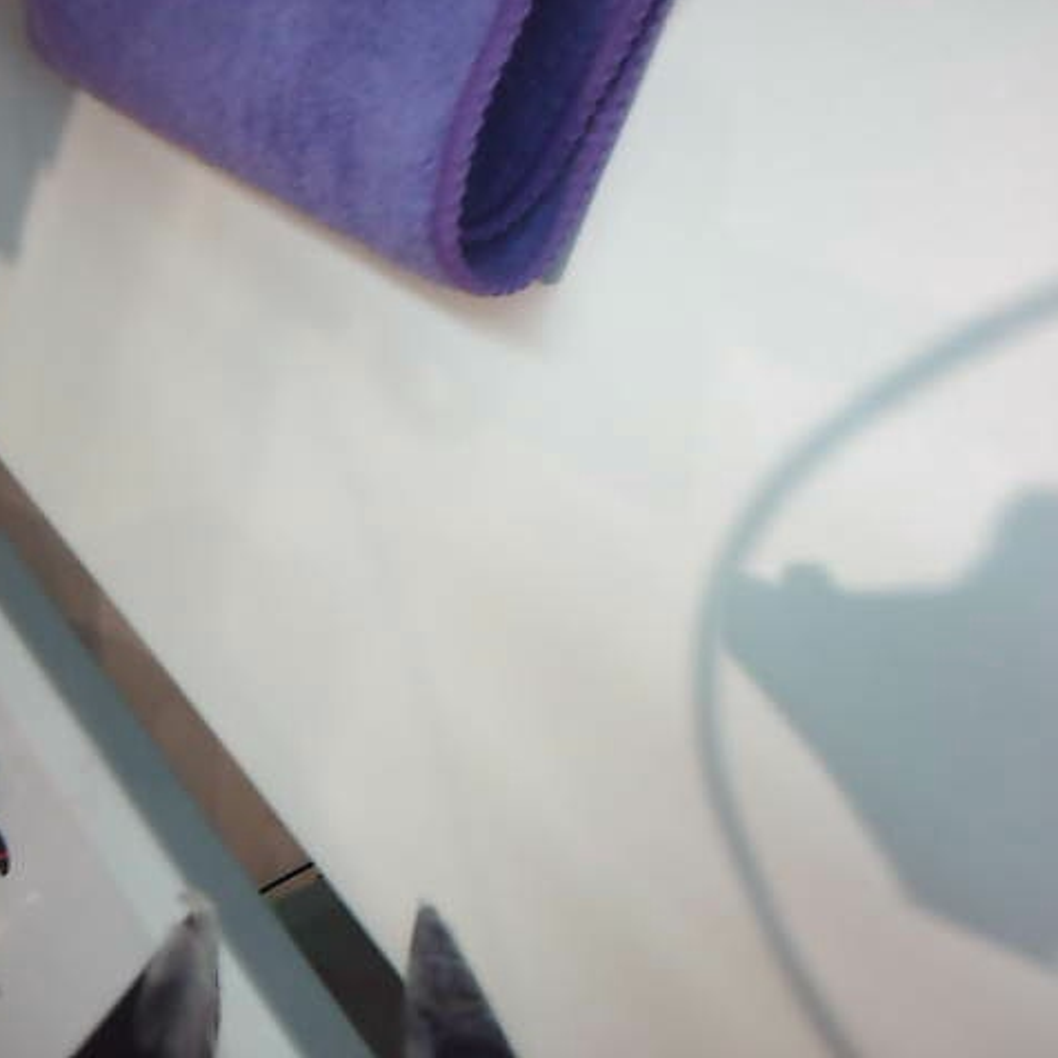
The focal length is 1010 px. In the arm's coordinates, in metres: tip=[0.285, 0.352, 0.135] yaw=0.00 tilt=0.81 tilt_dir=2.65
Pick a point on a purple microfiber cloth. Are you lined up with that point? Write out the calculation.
Purple microfiber cloth: pixel (441, 123)
Where the gripper would land if lowered straight down: (767, 671)
Error right in the picture ≈ -0.043 m
Error up in the picture ≈ 0.083 m
Picture right, in the arm's axes = (cos(yaw), sin(yaw)) = (cos(0.00), sin(0.00)) = (1.000, 0.000)
Picture up, in the arm's axes = (-sin(yaw), cos(yaw)) = (0.000, 1.000)
Move = error right * picture right + error up * picture up = -0.043 * (1.000, 0.000) + 0.083 * (0.000, 1.000) = (-0.043, 0.083) m
Target = tip + move = (0.285, 0.352) + (-0.043, 0.083) = (0.242, 0.435) m
Length of the move = sqrt((-0.043)^2 + 0.083^2) = 0.093 m
Lined up (within 0.02 m)? 0.093 >= 0.02, so no
